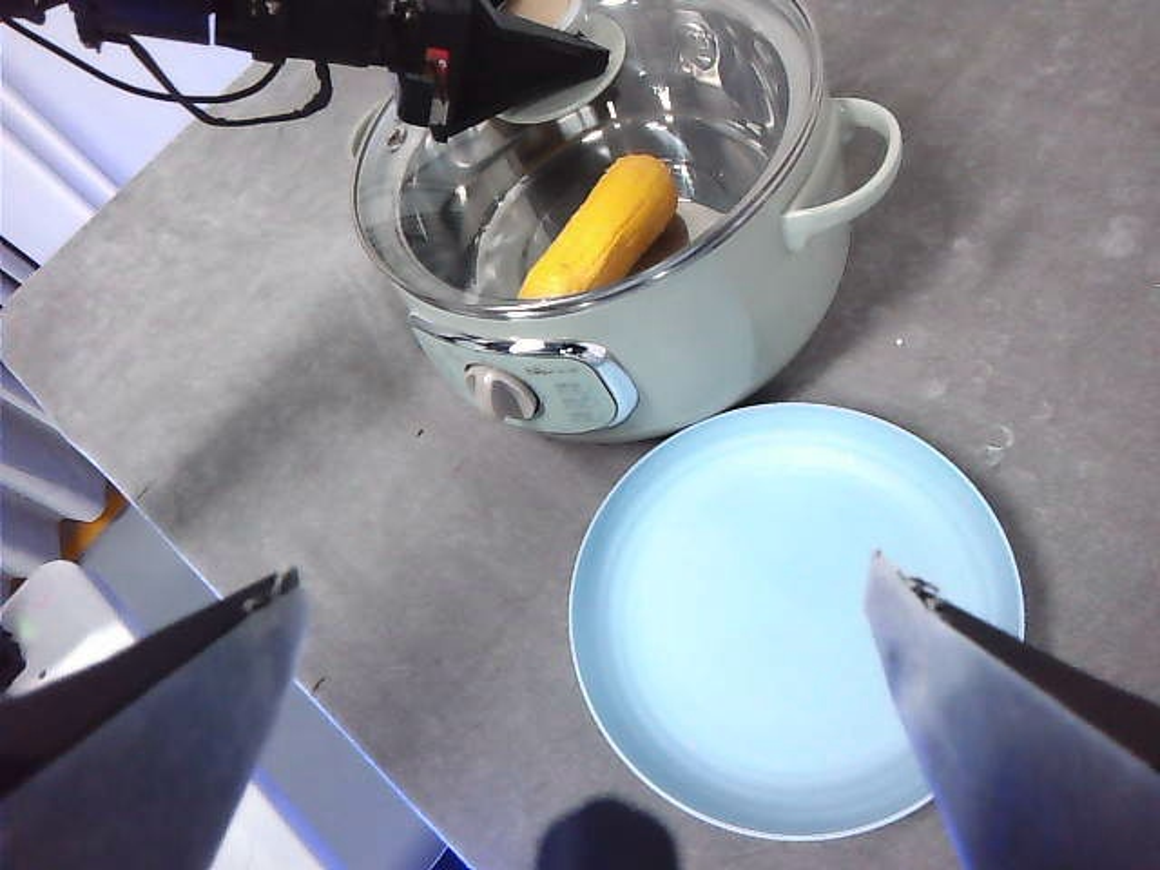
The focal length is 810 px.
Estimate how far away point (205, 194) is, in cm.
72.5
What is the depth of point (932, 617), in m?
0.113
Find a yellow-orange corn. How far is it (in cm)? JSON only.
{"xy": [602, 227], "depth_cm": 43.3}
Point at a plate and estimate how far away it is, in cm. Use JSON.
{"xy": [798, 617], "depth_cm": 38.1}
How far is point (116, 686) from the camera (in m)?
0.089
